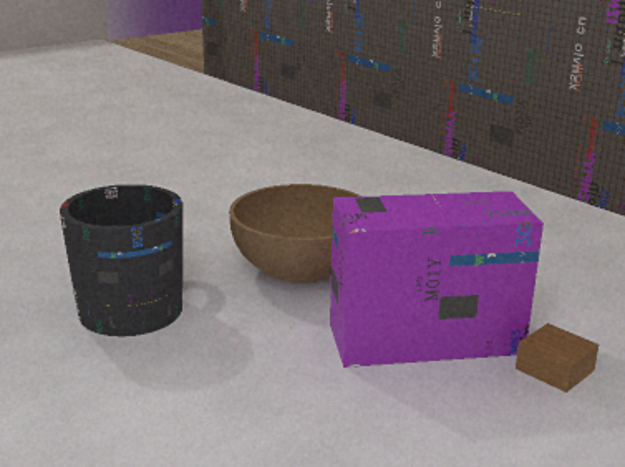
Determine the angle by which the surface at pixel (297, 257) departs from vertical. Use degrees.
Approximately 11°
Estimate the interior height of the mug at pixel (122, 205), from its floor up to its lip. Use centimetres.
Approximately 7 centimeters
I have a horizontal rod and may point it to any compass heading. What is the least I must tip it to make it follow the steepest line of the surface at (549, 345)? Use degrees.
Approximately 1°
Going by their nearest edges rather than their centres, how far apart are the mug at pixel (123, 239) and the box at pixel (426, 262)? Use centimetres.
Approximately 10 centimeters
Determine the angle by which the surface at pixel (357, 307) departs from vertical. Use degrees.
Approximately 0°
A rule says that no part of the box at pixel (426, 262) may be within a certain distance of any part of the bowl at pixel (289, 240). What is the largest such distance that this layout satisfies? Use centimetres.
Approximately 3 centimeters
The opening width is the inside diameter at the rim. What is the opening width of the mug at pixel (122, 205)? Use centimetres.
Approximately 7 centimeters
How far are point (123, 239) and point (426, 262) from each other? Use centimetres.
Approximately 19 centimeters
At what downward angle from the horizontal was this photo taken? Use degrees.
Approximately 24°
